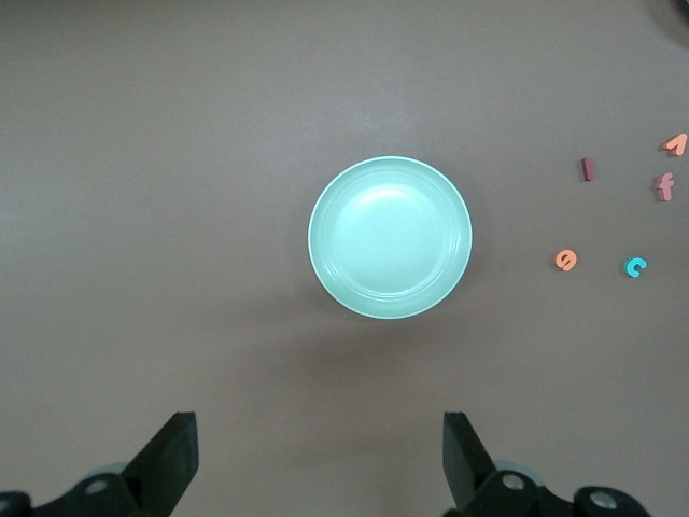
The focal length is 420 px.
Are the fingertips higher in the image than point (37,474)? yes
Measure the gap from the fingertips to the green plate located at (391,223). 378 millimeters
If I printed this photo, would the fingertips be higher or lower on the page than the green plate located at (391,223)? lower
